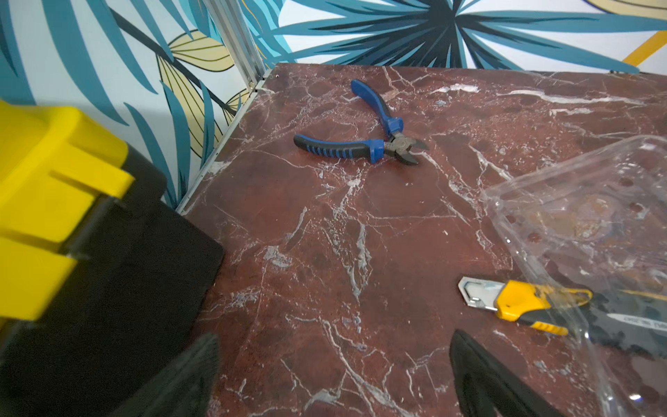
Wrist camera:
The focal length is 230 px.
How far laterally do the gripper fingers have to travel to be aligned with the yellow utility knife in cm? A rough figure will do. Don't use digits.
right by fourteen centimetres

Quick check: fingertips to the yellow utility knife, along the approach axis, how far in cm? A rough figure will do. Don't use digits.
five centimetres

